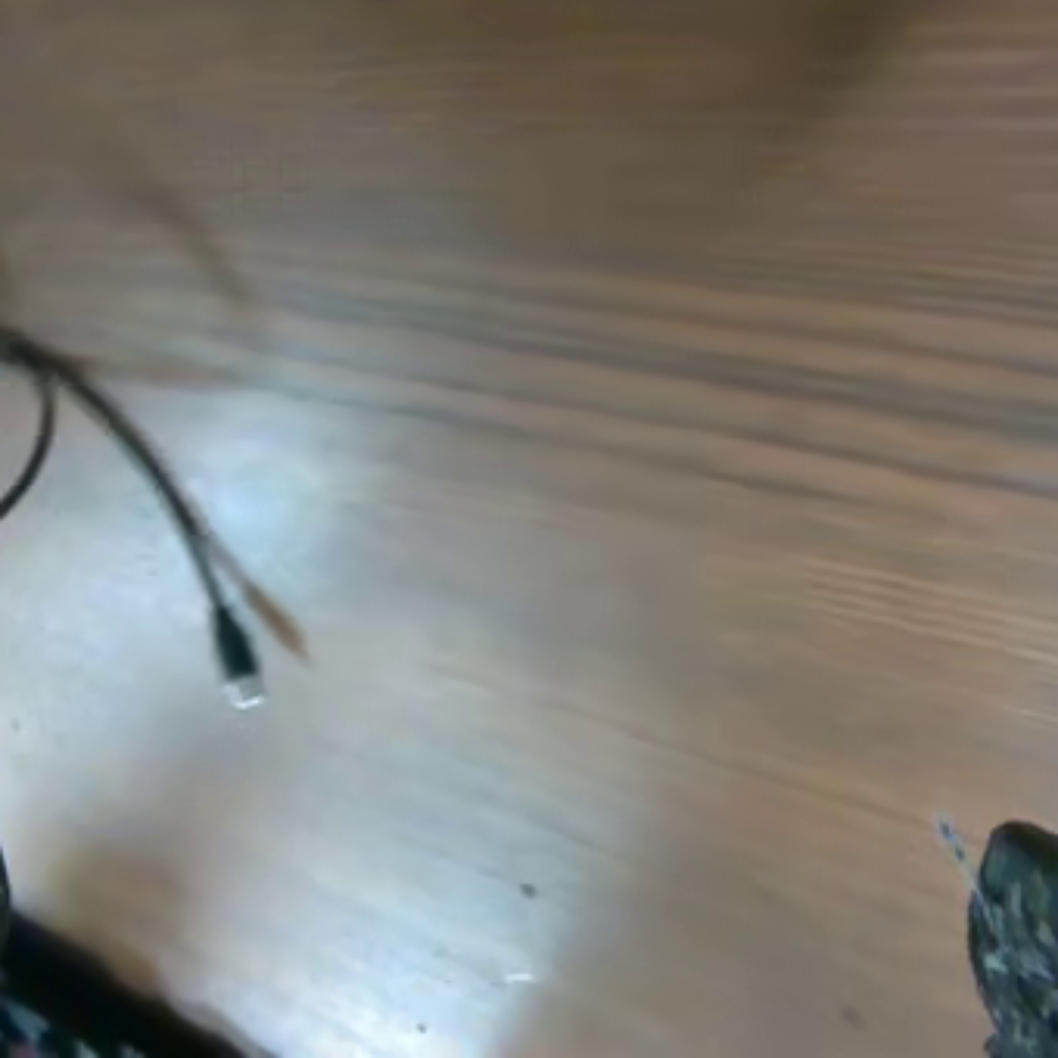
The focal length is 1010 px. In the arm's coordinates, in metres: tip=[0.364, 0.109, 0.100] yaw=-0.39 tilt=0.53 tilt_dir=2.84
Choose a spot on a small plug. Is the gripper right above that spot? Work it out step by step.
Small plug: at (234, 642)
Where the gripper would land: (817, 449)
Offset right in the picture ~ -0.157 m
Offset up in the picture ~ -0.101 m
Picture right, in the arm's axes = (cos(yaw), sin(yaw)) = (cos(-0.39), sin(-0.39)) = (0.925, -0.380)
Picture up, in the arm's axes = (-sin(yaw), cos(yaw)) = (0.380, 0.925)
Move = offset right * picture right + offset up * picture up = -0.157 * (0.925, -0.380) + (-0.101) * (0.380, 0.925) = (-0.184, -0.034) m
Target = tip + move = (0.364, 0.109) + (-0.184, -0.034) = (0.180, 0.075) m
Length of the move = sqrt((-0.184)**2 + (-0.034)**2) = 0.187 m
Lined up (within 0.02 m)? 0.187 >= 0.02, so no
